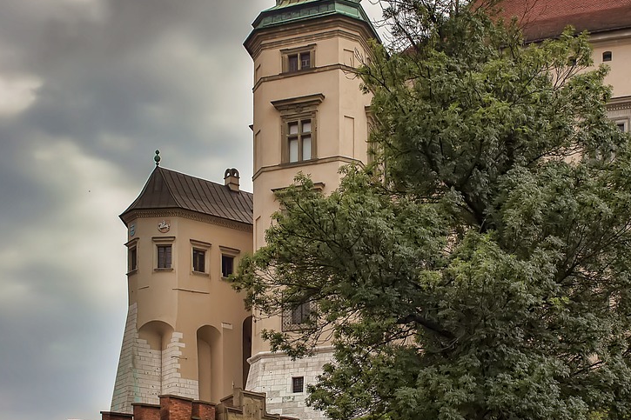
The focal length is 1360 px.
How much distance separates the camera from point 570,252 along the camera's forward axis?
29114mm

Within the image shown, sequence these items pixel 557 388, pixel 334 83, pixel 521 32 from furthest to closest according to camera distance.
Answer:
pixel 334 83
pixel 521 32
pixel 557 388

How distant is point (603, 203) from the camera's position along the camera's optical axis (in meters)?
28.1

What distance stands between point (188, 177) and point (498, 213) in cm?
3079

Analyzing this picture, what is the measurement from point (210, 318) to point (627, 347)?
2839cm

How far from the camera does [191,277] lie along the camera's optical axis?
5564 centimetres

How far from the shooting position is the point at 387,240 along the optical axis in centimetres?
2842

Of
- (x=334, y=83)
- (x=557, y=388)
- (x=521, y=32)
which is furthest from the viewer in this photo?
(x=334, y=83)

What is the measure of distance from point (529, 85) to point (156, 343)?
93.9ft

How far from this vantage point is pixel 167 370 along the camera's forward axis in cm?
5456

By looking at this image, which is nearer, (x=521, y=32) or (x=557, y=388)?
(x=557, y=388)

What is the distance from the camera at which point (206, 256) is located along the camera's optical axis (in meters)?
56.6

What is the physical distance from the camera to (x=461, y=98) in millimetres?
29823

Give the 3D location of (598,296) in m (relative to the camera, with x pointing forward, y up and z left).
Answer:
(29.62, -1.87, -6.15)

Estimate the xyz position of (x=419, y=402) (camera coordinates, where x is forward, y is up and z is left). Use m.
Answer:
(27.71, -3.90, -2.12)

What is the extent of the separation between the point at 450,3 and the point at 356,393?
9.36 m

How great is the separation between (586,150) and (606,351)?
4666 mm

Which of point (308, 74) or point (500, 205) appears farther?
point (308, 74)

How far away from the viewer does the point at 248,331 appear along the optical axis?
5714 centimetres

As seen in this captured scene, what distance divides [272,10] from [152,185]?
9.75 metres

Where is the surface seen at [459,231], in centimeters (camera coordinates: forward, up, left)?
(3063, -49, -325)

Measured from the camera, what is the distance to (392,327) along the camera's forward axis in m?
29.8

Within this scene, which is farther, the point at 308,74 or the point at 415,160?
the point at 308,74
